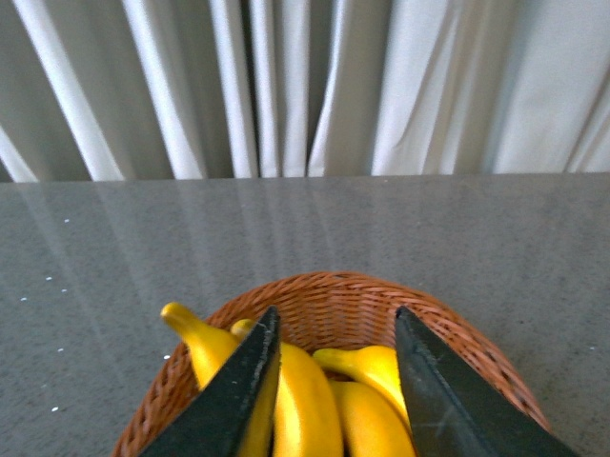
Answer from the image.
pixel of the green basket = Not in the image
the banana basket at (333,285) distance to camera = 31.0 centimetres
